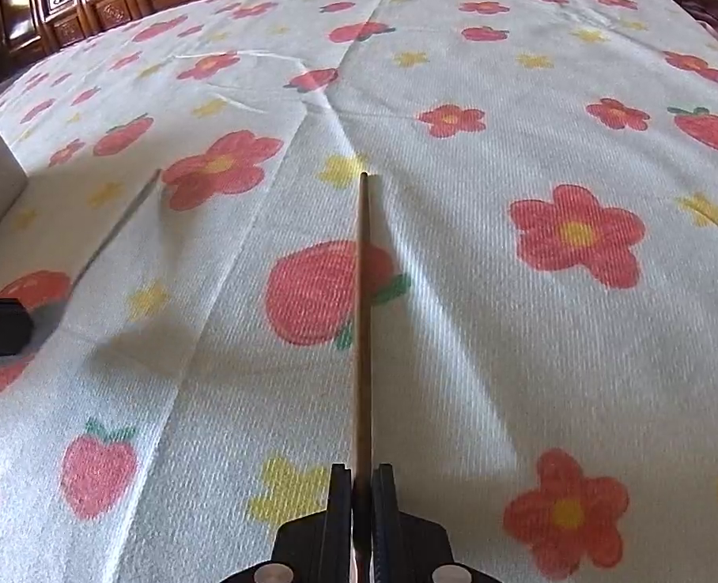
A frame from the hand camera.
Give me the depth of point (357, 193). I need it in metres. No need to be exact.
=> That's 0.21 metres.
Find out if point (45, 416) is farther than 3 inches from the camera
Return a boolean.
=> True
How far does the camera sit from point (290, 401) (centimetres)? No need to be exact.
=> Point (290, 401) sits about 15 centimetres away.
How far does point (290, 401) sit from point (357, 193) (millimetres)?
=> Straight line: 101 millimetres.
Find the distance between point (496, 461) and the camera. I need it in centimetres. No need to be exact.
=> Close to 12 centimetres.
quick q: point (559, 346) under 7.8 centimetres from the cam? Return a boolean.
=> False
